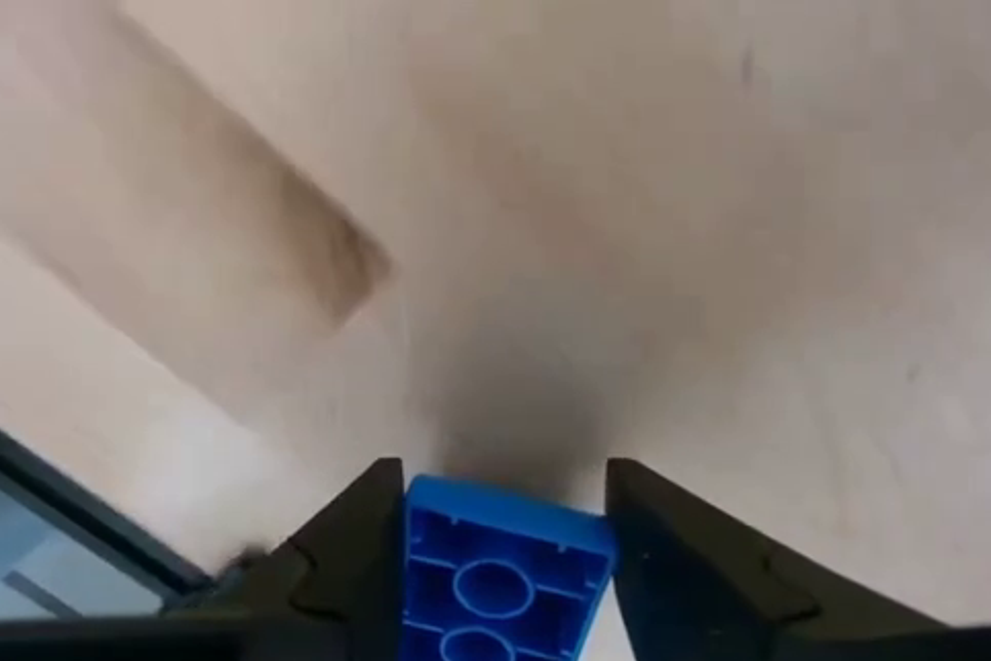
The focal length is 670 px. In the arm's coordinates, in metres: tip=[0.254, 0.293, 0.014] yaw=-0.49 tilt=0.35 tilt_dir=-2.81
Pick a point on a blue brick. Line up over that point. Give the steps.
Blue brick: pixel (493, 602)
Going straight down, the gripper lands at: (510, 486)
Gap right in the picture ≈ 0.000 m
Gap up in the picture ≈ -0.010 m
Picture right, in the arm's axes = (cos(yaw), sin(yaw)) = (cos(-0.49), sin(-0.49)) = (0.882, -0.471)
Picture up, in the arm's axes = (-sin(yaw), cos(yaw)) = (0.471, 0.882)
Move = gap right · picture right + gap up · picture up = 0.000 · (0.882, -0.471) + (-0.010) · (0.471, 0.882) = (-0.005, -0.009) m
New position = tip + move = (0.254, 0.293) + (-0.005, -0.009) = (0.249, 0.284) m
Distance to move = √((-0.005)² + (-0.009)²) = 0.010 m
Lined up before moving (within 0.02 m)? 0.010 < 0.02, so yes
